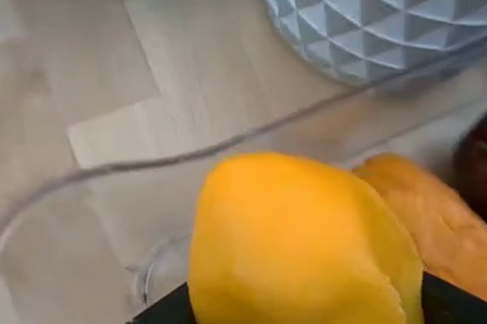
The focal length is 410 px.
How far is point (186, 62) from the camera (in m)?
0.200
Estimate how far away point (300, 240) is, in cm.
7.9
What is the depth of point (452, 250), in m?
0.151
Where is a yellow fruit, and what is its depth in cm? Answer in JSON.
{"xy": [307, 270], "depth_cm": 7.8}
